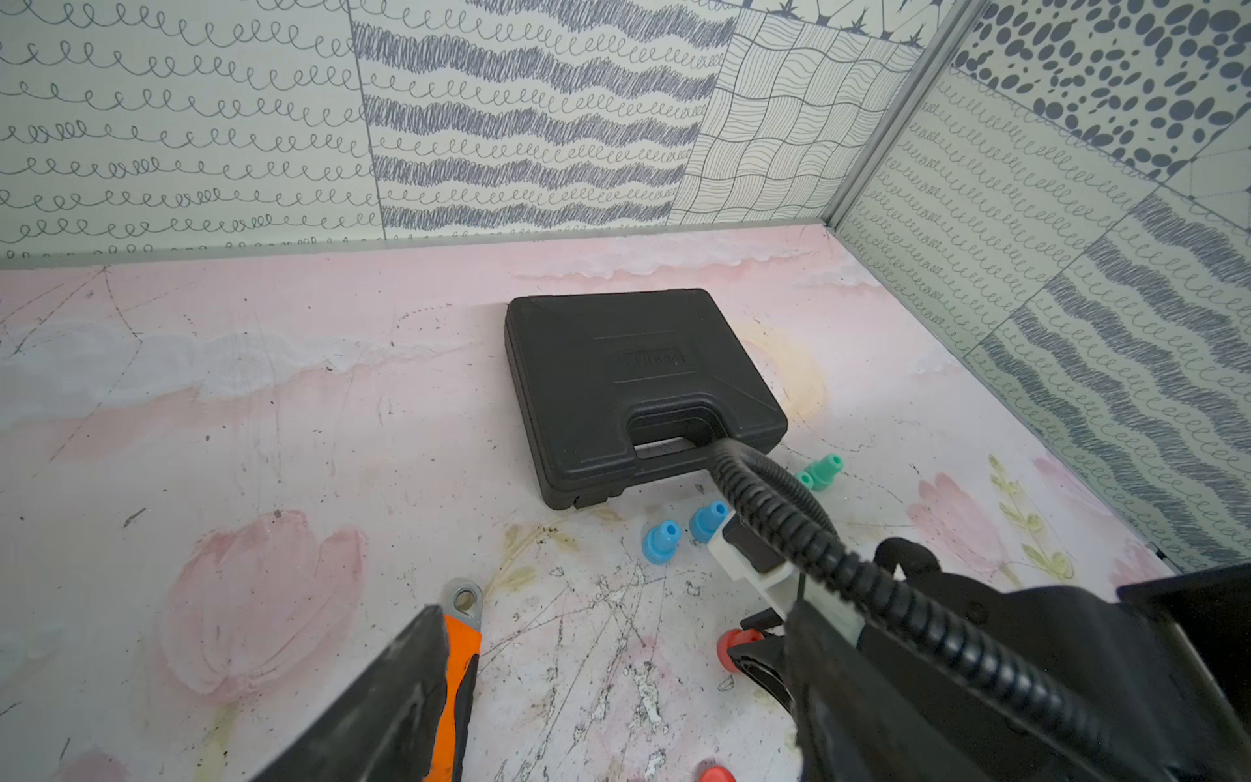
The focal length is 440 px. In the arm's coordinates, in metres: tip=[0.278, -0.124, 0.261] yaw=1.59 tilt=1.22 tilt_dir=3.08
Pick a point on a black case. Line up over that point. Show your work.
Black case: pixel (632, 367)
Spot straight below the gripper: (528, 748)
Error right in the image ≈ 0.054 m
Error up in the image ≈ 0.250 m
Image right, in the arm's axes = (cos(yaw), sin(yaw)) = (cos(1.59), sin(1.59)) = (-0.019, 1.000)
Image up, in the arm's axes = (-sin(yaw), cos(yaw)) = (-1.000, -0.019)
Move = error right * image right + error up * image up = 0.054 * (-0.019, 1.000) + 0.250 * (-1.000, -0.019) = (-0.251, 0.049) m
New position = tip + move = (0.278, -0.124) + (-0.251, 0.049) = (0.027, -0.075) m
Distance to move = sqrt((-0.251)^2 + 0.049^2) = 0.256 m
Already lined up (within 0.02 m)? 0.256 >= 0.02, so no
